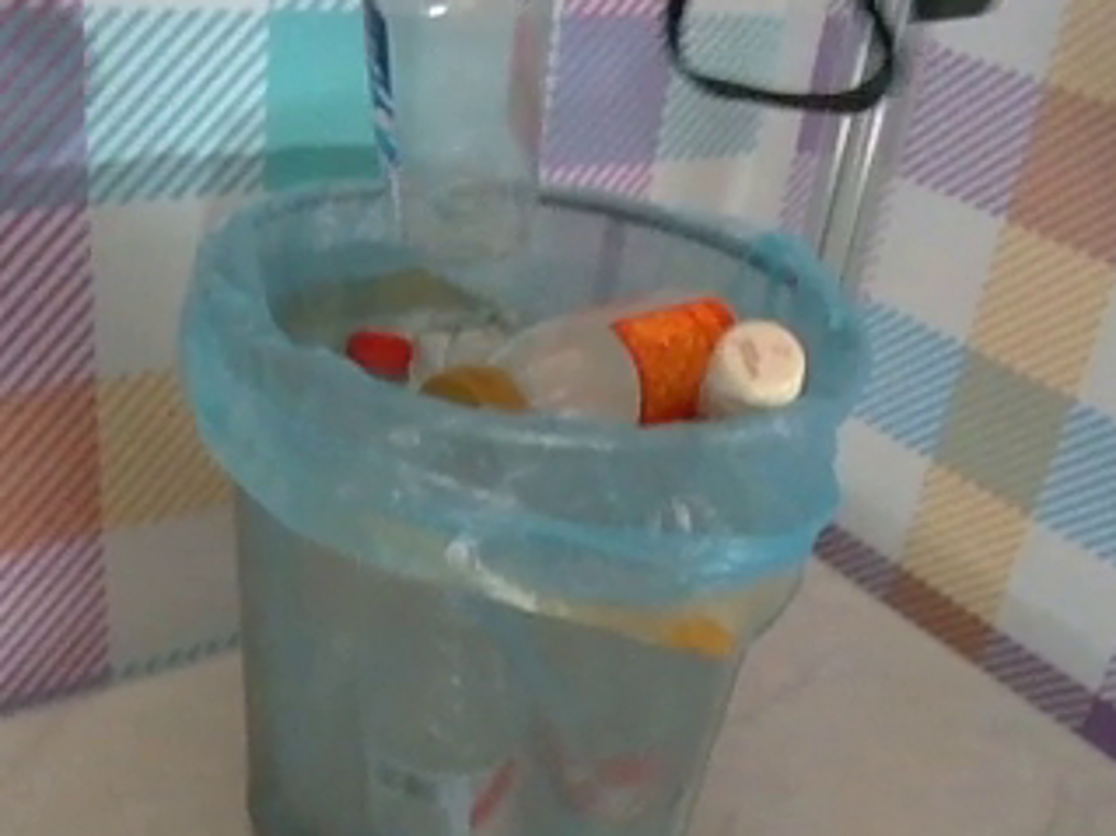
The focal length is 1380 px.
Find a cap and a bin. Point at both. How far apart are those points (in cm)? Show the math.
Cap: pixel (757, 369), depth ≈ 47.2 cm
Bin: pixel (498, 610), depth ≈ 49.5 cm
Offset across the image ≈ 12.3 cm
Depth offset = 49.5 - 47.2 = 2.3 cm
Straight-line distance = √(offset across the image² + depth offset²) = √(12.3² + 2.3²) = 12.5 cm
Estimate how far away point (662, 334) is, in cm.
52.4
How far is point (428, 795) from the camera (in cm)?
54.8
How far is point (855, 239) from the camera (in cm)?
95.0
